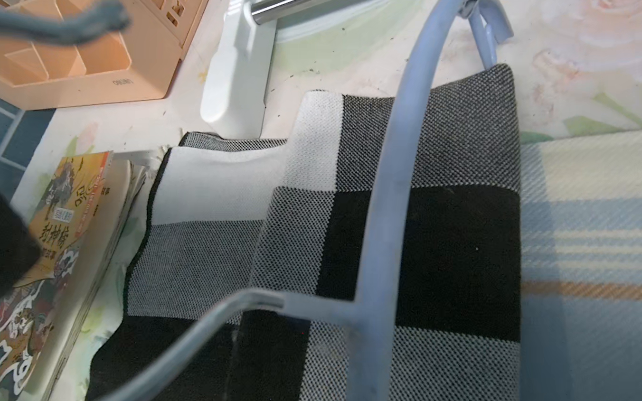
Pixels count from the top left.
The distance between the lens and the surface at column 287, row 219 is 23 centimeters.
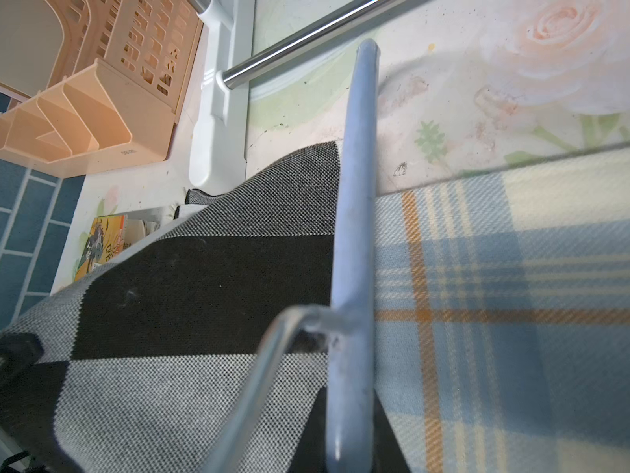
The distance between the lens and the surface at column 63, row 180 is 55 centimeters.
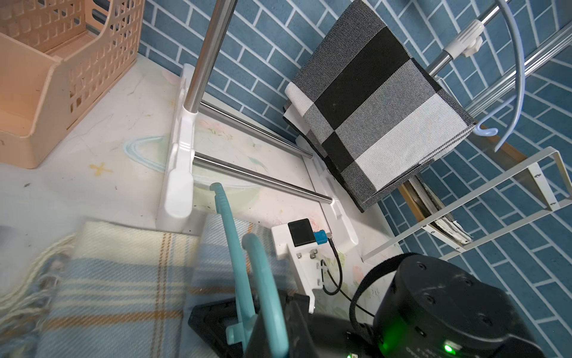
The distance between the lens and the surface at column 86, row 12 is 36 centimeters.
